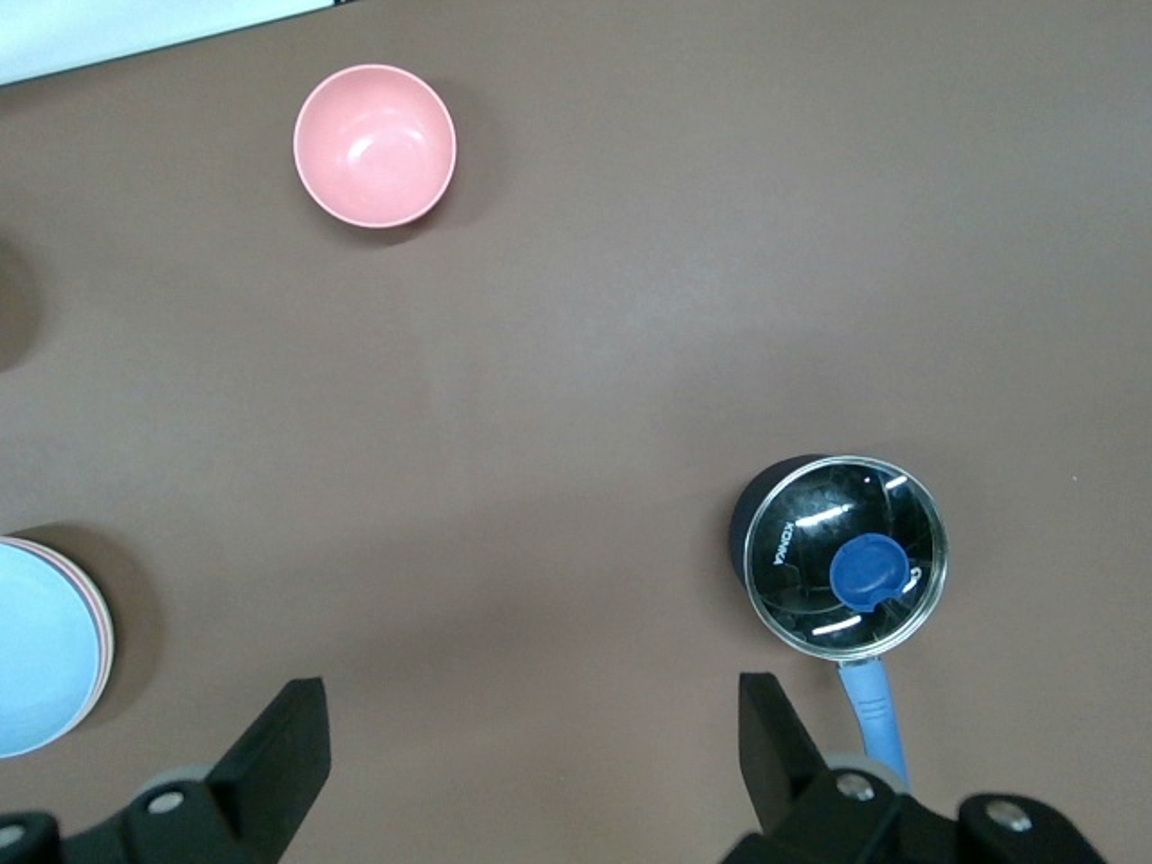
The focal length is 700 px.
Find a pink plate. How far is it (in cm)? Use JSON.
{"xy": [373, 143], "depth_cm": 62.0}
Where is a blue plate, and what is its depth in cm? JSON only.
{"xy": [49, 634], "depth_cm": 62.8}
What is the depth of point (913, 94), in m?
0.63
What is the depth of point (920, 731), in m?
0.67
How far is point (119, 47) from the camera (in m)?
0.61
